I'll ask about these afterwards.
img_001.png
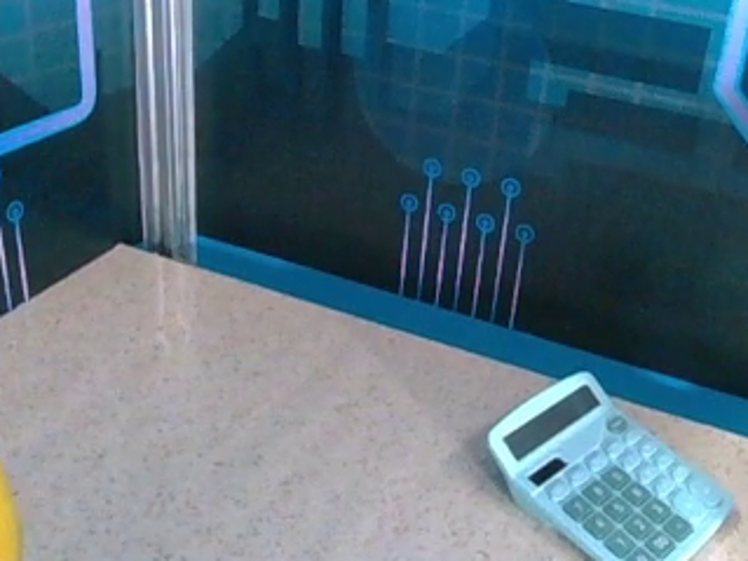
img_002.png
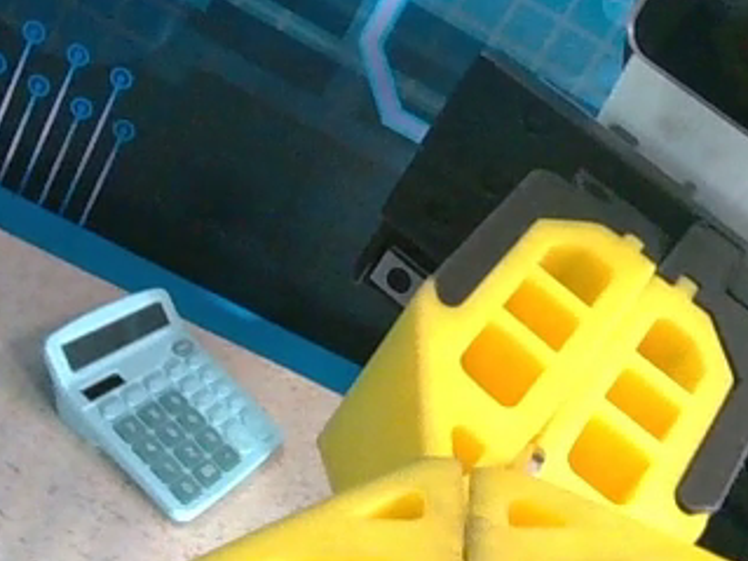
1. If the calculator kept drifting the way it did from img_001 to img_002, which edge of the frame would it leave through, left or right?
Left.
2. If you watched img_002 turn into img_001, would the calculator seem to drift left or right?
Right.
